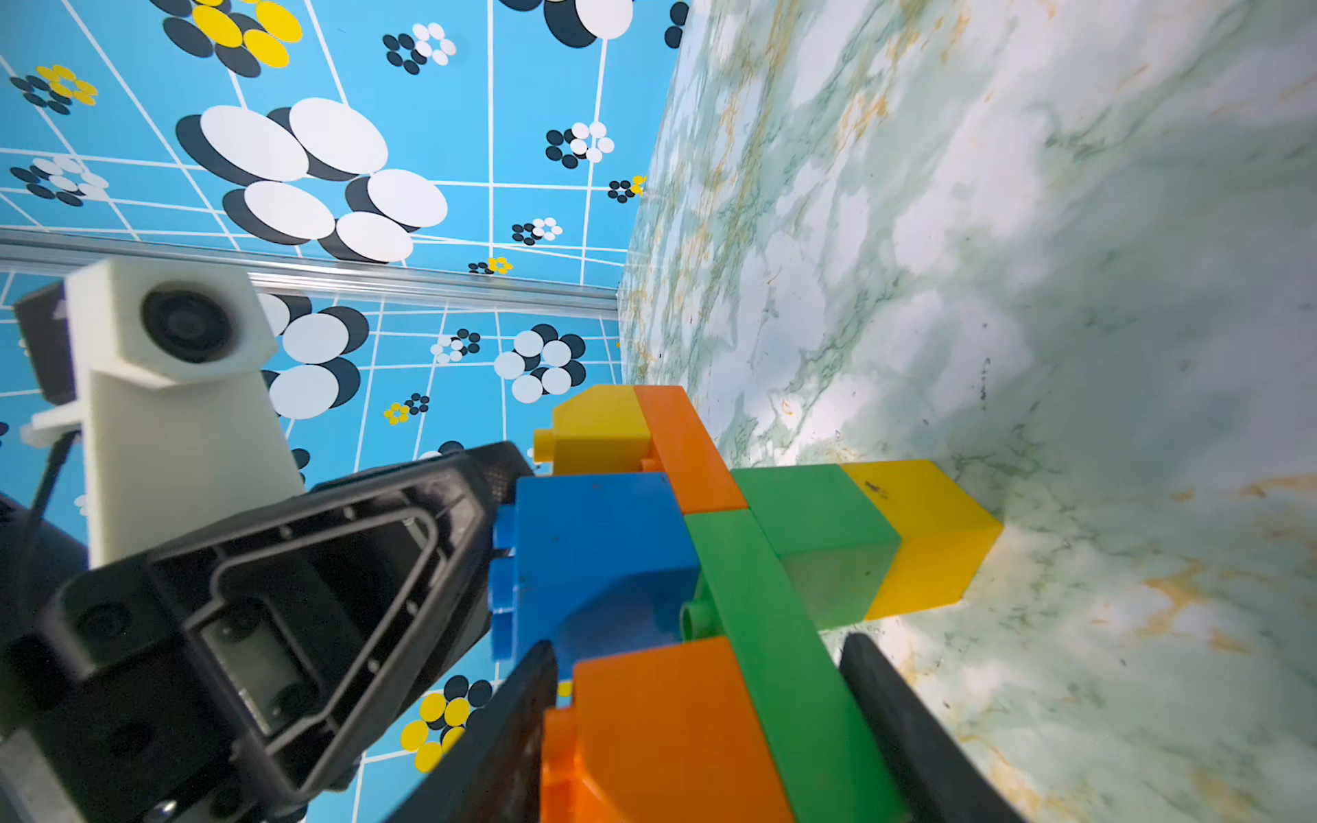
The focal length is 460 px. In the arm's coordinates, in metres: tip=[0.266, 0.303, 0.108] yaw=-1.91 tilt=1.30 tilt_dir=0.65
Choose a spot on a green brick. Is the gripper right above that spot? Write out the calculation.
Green brick: pixel (834, 541)
Spot straight below the gripper: (1034, 614)
Error right in the image ≈ -0.003 m
Error up in the image ≈ 0.021 m
Image right, in the arm's axes = (cos(yaw), sin(yaw)) = (cos(-1.91), sin(-1.91)) = (-0.333, -0.943)
Image up, in the arm's axes = (-sin(yaw), cos(yaw)) = (0.943, -0.333)
Move = error right × image right + error up × image up = -0.003 × (-0.333, -0.943) + 0.021 × (0.943, -0.333) = (0.021, -0.004) m
Goal = tip + move = (0.266, 0.303) + (0.021, -0.004) = (0.287, 0.299) m
Distance to move = √(0.021² + (-0.004)²) = 0.021 m
Lined up (within 0.02 m)? 0.021 ≥ 0.02, so no
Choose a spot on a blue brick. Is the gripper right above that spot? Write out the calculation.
Blue brick: pixel (592, 587)
Spot straight below the gripper: (1034, 614)
Error right in the image ≈ 0.001 m
Error up in the image ≈ 0.016 m
Image right, in the arm's axes = (cos(yaw), sin(yaw)) = (cos(-1.91), sin(-1.91)) = (-0.333, -0.943)
Image up, in the arm's axes = (-sin(yaw), cos(yaw)) = (0.943, -0.333)
Move = error right × image right + error up × image up = 0.001 × (-0.333, -0.943) + 0.016 × (0.943, -0.333) = (0.015, -0.006) m
Goal = tip + move = (0.266, 0.303) + (0.015, -0.006) = (0.281, 0.297) m
Distance to move = √(0.015² + (-0.006)²) = 0.016 m
Lined up (within 0.02 m)? 0.016 < 0.02, so yes
